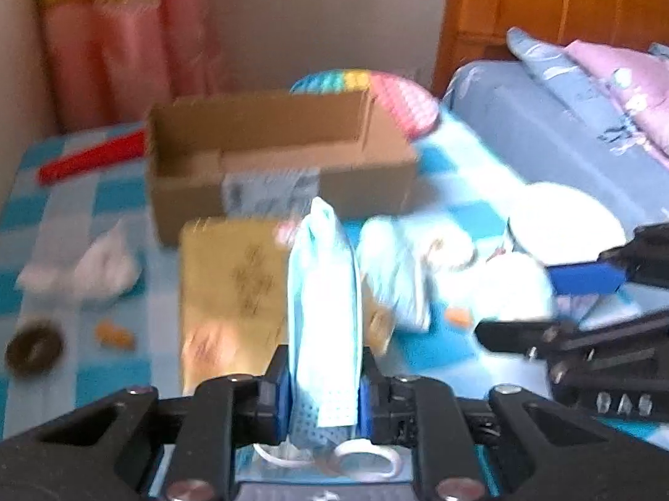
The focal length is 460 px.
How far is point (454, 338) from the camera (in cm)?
31.5
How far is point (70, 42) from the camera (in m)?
0.533
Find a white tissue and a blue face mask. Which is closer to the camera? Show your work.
White tissue: at (109, 269), depth ≈ 31.2 cm
Blue face mask: at (325, 285), depth ≈ 13.9 cm
Depths: 13.9 < 31.2
Closer: blue face mask
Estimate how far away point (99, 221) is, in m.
0.388
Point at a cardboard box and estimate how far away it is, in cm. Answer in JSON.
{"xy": [249, 155], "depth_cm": 46.7}
